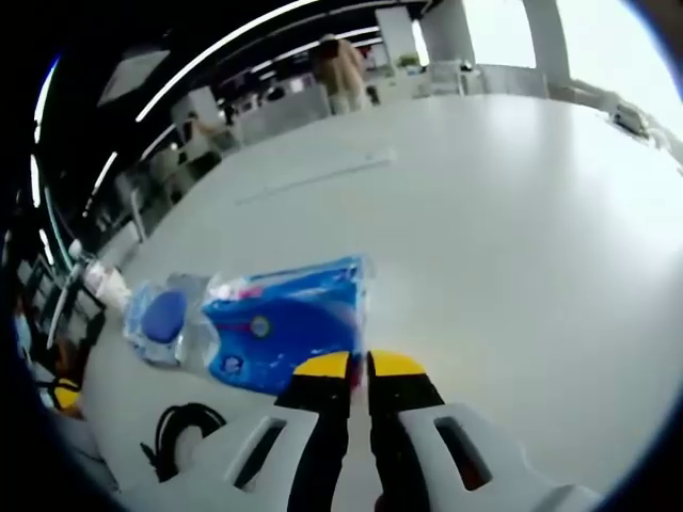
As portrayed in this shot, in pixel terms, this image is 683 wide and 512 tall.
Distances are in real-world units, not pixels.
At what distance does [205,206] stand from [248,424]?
55.1 centimetres

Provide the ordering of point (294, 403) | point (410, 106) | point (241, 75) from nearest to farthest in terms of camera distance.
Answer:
point (294, 403)
point (410, 106)
point (241, 75)

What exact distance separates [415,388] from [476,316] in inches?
3.12

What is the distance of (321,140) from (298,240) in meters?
0.394

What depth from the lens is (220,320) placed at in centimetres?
15.2

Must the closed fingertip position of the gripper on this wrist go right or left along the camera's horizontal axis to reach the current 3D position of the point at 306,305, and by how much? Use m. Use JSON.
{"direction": "left", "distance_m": 0.040}

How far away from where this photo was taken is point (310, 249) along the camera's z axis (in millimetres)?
222

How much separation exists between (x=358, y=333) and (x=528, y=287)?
0.406ft

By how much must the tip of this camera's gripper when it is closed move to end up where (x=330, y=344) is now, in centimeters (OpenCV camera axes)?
(-2.5, 0.3, 0.6)

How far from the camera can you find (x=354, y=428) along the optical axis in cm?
9.8

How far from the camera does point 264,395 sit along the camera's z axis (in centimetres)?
12.5

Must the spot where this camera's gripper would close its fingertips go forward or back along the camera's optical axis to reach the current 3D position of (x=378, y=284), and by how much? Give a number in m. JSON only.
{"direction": "forward", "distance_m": 0.040}

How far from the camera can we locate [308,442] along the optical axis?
4.5 cm

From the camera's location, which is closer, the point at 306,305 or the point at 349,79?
the point at 306,305

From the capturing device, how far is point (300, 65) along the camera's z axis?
229.6 centimetres

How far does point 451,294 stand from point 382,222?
103 millimetres

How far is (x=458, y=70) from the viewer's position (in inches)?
76.62

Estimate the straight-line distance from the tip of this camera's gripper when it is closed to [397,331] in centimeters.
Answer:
2.1

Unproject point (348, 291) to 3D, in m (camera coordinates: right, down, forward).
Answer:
(-0.002, 0.025, 0.137)

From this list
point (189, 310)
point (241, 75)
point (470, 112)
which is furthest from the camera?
point (241, 75)

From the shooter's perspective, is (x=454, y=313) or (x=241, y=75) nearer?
(x=454, y=313)

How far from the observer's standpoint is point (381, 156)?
0.338 metres

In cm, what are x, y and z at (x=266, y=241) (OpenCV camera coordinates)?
(-10.1, -1.0, 25.6)

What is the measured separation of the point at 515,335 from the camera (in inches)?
4.14

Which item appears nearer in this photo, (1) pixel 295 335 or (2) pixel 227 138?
(1) pixel 295 335

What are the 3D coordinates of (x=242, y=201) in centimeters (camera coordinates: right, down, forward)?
(-20.3, -9.2, 38.2)

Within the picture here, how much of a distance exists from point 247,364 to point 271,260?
114mm
